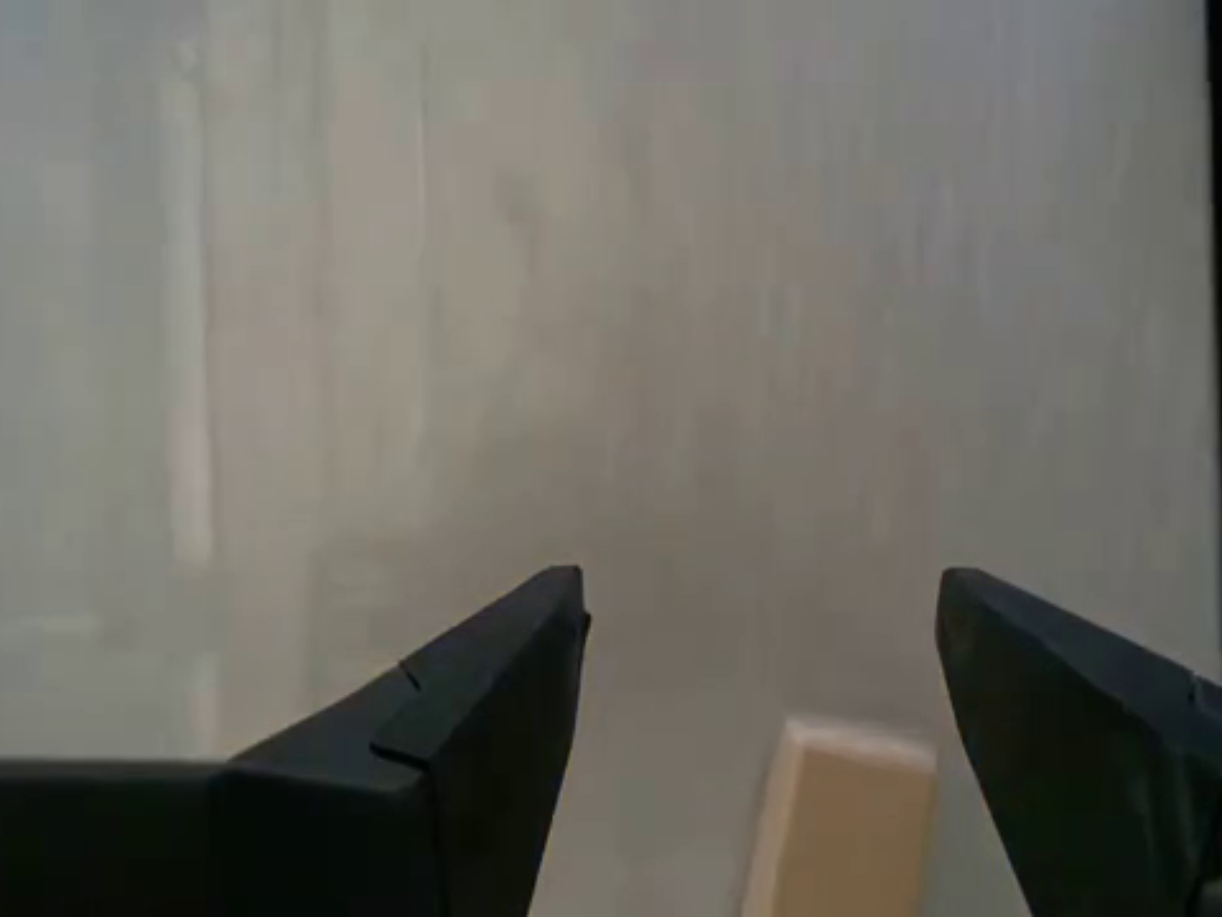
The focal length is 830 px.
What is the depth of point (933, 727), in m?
0.17
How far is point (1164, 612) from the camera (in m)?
0.18
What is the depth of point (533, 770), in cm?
8.5
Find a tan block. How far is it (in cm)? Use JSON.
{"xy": [841, 821], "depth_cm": 15.2}
